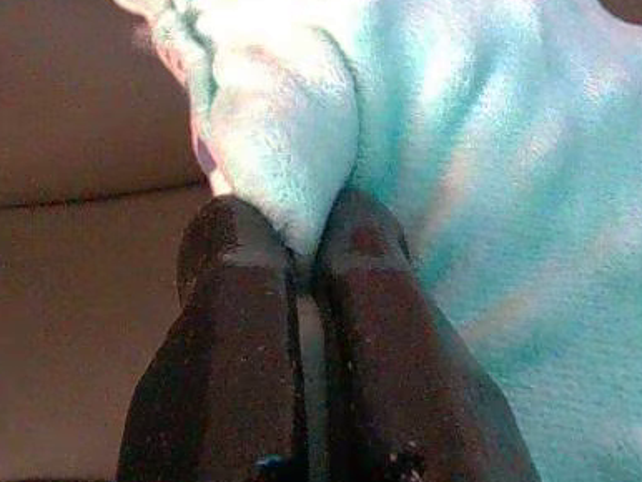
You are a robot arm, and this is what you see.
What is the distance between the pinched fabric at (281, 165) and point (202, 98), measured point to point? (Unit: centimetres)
Around 3.8 cm.
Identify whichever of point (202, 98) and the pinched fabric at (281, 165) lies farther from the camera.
Point (202, 98) is further.
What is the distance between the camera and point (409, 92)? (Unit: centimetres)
The depth is 11.0 cm.
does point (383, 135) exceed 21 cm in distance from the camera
No
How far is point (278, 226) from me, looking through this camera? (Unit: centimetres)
That's 8.7 cm.
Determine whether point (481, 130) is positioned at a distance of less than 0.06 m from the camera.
No
